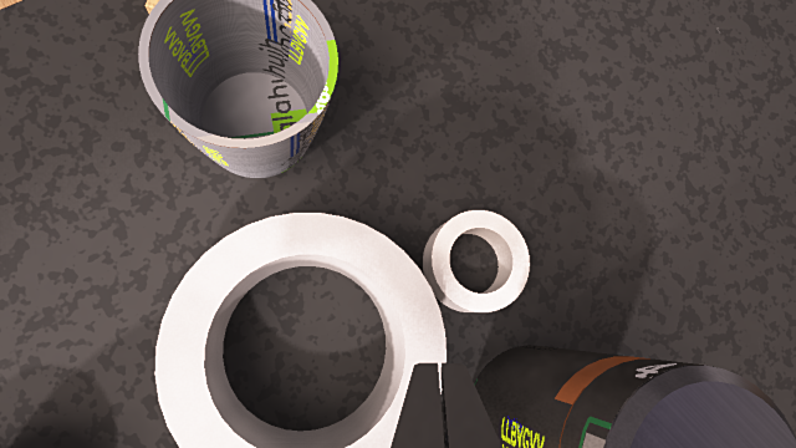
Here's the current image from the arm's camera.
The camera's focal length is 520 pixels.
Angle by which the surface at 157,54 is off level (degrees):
86 degrees
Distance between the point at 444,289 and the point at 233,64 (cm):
15 cm
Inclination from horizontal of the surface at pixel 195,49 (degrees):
83 degrees
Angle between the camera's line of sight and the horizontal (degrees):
75 degrees
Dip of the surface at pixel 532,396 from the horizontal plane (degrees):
90 degrees
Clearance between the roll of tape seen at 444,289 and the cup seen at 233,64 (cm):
7 cm
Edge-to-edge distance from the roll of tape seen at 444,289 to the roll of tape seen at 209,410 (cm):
1 cm
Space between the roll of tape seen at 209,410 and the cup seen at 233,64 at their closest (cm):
2 cm
